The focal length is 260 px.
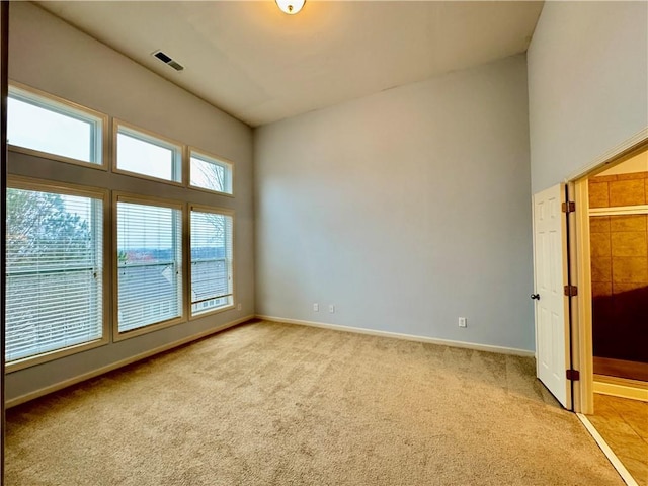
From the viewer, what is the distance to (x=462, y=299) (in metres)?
3.49

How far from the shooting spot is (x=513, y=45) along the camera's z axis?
3.07 m

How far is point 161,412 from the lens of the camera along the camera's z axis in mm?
2182

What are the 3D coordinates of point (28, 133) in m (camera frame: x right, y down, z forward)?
(-2.74, -1.02, 2.39)

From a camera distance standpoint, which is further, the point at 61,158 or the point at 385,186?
the point at 385,186

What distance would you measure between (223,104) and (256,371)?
4043mm

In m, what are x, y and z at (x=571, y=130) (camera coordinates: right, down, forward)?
(1.96, -0.89, 2.04)

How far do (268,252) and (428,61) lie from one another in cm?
383

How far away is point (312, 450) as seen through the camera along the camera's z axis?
1.77m

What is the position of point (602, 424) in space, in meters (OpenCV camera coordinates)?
(2.15, 1.40, 1.99)

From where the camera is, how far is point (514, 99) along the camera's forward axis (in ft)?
10.6

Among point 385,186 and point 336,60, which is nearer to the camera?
point 336,60

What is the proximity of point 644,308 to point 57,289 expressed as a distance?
6.64m

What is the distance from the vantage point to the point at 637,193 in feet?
10.5

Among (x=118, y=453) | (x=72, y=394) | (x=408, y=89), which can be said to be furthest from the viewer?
(x=408, y=89)

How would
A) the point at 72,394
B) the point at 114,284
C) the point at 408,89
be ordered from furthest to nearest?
the point at 408,89 → the point at 114,284 → the point at 72,394

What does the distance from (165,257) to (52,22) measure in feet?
8.57

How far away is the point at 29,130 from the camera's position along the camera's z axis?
2406 mm

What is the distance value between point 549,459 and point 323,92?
462 cm

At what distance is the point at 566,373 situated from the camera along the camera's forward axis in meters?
2.15

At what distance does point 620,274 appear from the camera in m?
3.30

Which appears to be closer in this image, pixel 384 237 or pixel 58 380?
pixel 58 380

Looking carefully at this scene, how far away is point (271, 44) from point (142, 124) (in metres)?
1.90
